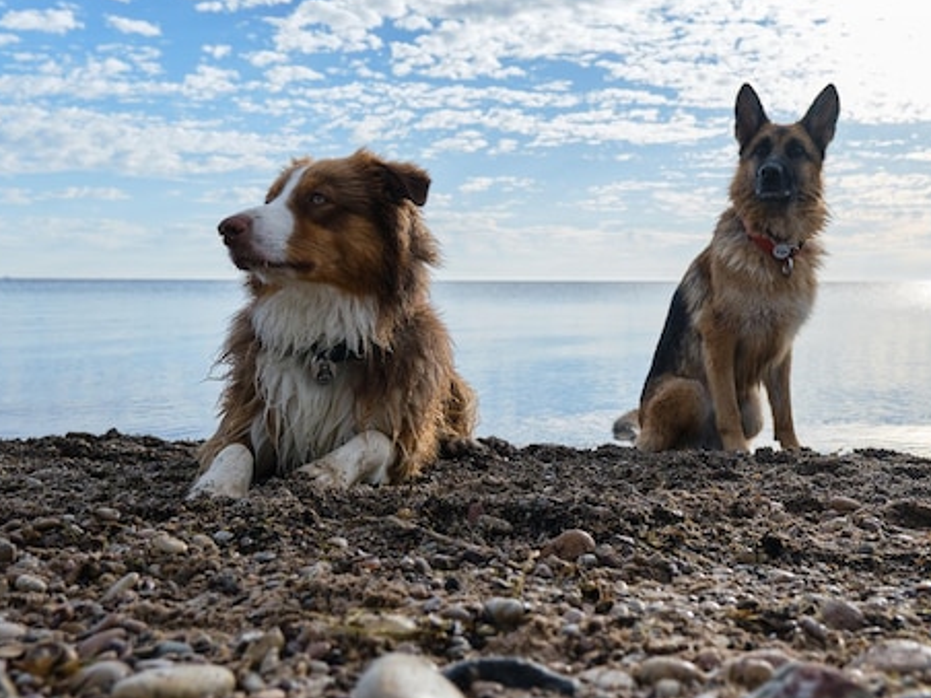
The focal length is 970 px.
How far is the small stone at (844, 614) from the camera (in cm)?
67.9
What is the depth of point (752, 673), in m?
0.539
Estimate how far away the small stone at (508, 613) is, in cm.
63.6
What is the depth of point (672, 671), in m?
0.544
